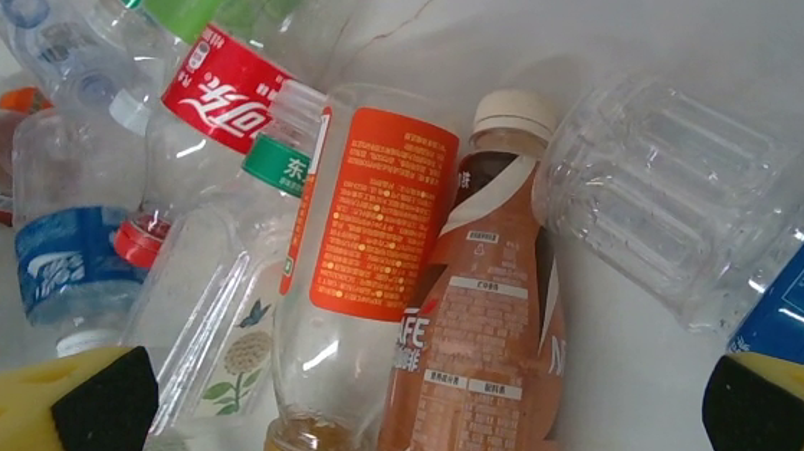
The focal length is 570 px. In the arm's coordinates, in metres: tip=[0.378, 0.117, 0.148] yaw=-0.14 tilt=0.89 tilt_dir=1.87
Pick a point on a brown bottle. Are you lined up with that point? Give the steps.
Brown bottle: pixel (466, 362)
Where the gripper would land if it went straight down: (599, 367)
Error right in the image ~ -0.027 m
Error up in the image ~ 0.001 m
Image right, in the arm's axes = (cos(yaw), sin(yaw)) = (cos(-0.14), sin(-0.14)) = (0.990, -0.140)
Image up, in the arm's axes = (-sin(yaw), cos(yaw)) = (0.140, 0.990)
Move = error right * image right + error up * image up = -0.027 * (0.990, -0.140) + 0.001 * (0.140, 0.990) = (-0.027, 0.005) m
Goal = tip + move = (0.378, 0.117) + (-0.027, 0.005) = (0.351, 0.122) m
Distance to move = sqrt((-0.027)**2 + 0.005**2) = 0.027 m
Lined up (within 0.02 m)? 0.027 >= 0.02, so no
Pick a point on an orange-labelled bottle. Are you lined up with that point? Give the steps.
Orange-labelled bottle: pixel (383, 219)
Where the gripper would land if it went straight down: (599, 367)
Error right in the image ~ -0.062 m
Error up in the image ~ 0.051 m
Image right, in the arm's axes = (cos(yaw), sin(yaw)) = (cos(-0.14), sin(-0.14)) = (0.990, -0.140)
Image up, in the arm's axes = (-sin(yaw), cos(yaw)) = (0.140, 0.990)
Move = error right * image right + error up * image up = -0.062 * (0.990, -0.140) + 0.051 * (0.140, 0.990) = (-0.054, 0.059) m
Goal = tip + move = (0.378, 0.117) + (-0.054, 0.059) = (0.324, 0.176) m
Distance to move = sqrt((-0.054)**2 + 0.059**2) = 0.080 m
Lined up (within 0.02 m)? 0.080 >= 0.02, so no
